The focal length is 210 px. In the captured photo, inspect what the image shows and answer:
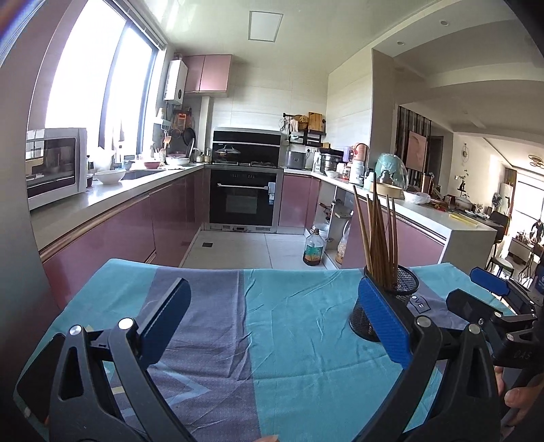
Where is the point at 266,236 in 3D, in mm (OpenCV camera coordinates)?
(-89, 191, 2434)

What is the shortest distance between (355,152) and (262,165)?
3.665 feet

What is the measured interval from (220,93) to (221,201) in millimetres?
1398

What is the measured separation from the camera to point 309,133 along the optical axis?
2.716 metres

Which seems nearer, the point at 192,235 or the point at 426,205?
the point at 426,205

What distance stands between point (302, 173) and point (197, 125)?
1520mm

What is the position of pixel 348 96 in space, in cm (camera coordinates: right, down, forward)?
(86.2, -143.9, 200.6)

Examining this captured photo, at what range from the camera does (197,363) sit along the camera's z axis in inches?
8.19

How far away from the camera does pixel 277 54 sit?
2002mm

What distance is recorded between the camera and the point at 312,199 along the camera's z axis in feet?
7.896

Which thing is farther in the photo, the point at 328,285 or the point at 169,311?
the point at 328,285

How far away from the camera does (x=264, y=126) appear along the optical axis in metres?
2.629

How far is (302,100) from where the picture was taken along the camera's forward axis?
257.9 centimetres

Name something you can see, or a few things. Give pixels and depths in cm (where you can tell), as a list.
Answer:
- cup (403, 282)
- oven (246, 200): 239.9 cm
- chopsticks (377, 234)

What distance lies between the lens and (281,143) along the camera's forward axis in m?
2.658

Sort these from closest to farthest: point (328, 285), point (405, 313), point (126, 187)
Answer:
point (405, 313) < point (328, 285) < point (126, 187)

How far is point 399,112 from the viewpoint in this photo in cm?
283.9

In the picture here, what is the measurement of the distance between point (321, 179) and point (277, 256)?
35.66 inches
